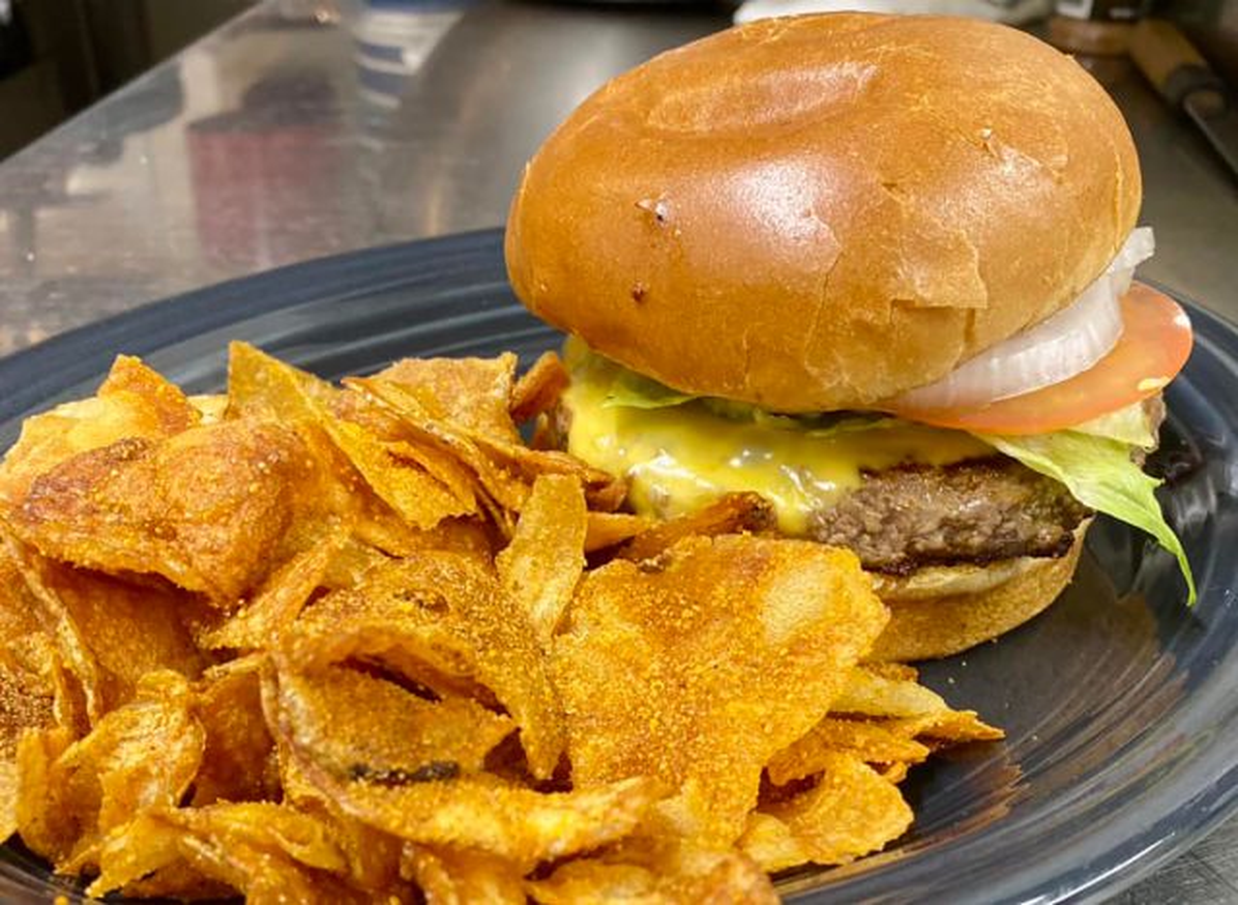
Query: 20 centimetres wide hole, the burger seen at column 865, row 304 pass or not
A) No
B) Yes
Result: B
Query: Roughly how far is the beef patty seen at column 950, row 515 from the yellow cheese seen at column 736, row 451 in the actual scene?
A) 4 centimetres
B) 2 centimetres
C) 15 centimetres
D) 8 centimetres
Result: A
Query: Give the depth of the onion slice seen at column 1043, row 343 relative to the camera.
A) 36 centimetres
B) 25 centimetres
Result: A
